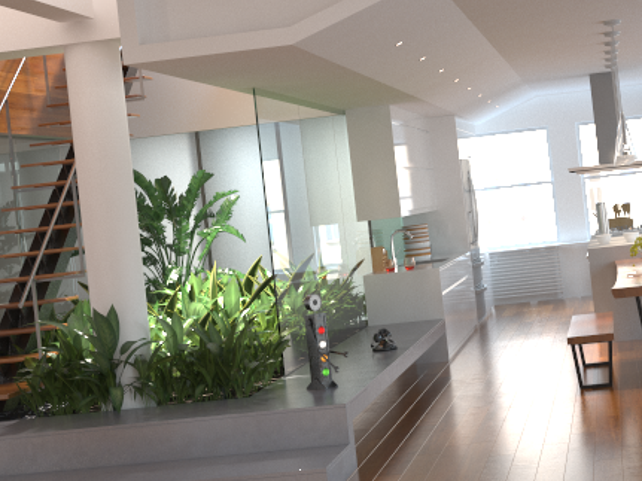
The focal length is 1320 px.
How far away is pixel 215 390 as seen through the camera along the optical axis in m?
8.06

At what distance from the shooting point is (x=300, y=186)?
31.7 feet

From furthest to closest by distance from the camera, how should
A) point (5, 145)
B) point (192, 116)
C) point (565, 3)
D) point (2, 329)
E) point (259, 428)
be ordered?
point (192, 116), point (5, 145), point (2, 329), point (565, 3), point (259, 428)

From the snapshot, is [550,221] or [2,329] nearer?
[2,329]

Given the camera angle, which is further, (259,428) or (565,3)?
(565,3)

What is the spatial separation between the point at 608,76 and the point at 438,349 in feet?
12.5

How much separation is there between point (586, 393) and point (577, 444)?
5.53 ft

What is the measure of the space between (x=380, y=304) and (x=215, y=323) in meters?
2.86

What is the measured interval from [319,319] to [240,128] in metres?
4.83

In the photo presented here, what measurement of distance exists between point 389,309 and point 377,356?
2.34m

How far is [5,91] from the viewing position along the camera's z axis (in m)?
10.6

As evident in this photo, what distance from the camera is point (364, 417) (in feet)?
29.5

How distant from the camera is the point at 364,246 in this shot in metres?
11.8

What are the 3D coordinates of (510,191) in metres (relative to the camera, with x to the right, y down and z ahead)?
(2.37, -0.61, 16.43)

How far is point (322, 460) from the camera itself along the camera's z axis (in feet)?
22.5

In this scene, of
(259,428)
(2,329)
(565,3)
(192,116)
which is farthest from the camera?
(192,116)

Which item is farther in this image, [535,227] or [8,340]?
[535,227]

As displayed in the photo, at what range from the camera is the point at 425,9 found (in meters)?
7.32

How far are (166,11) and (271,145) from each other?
2.17 meters

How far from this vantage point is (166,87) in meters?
12.5

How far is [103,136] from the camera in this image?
8.12 m

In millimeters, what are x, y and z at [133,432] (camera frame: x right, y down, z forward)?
(-1011, 1046, 7481)

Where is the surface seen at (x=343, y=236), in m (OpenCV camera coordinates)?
(0.19, -0.04, 10.99)
